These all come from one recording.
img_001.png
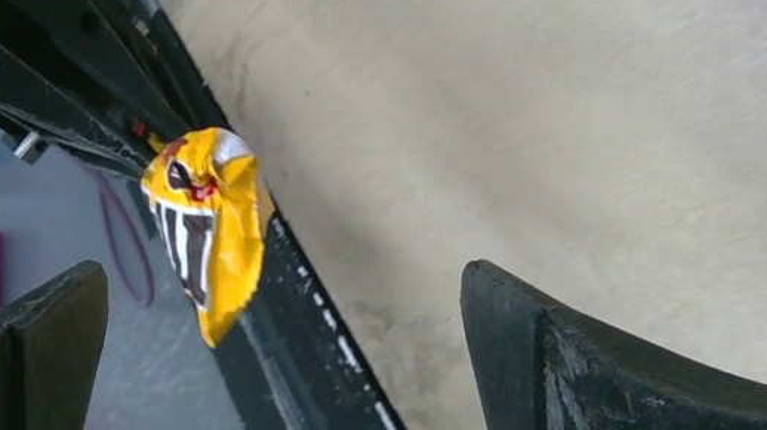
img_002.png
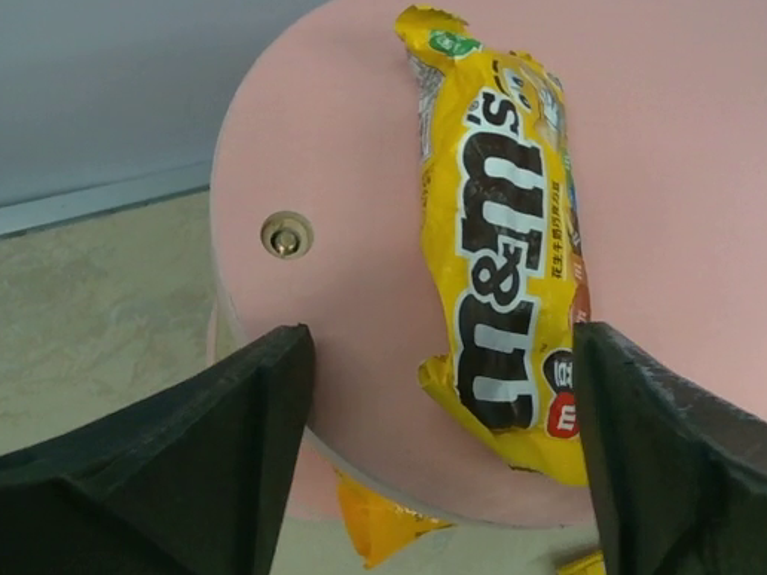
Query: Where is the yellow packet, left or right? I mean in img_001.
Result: Left
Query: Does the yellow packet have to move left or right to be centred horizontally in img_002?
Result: Left
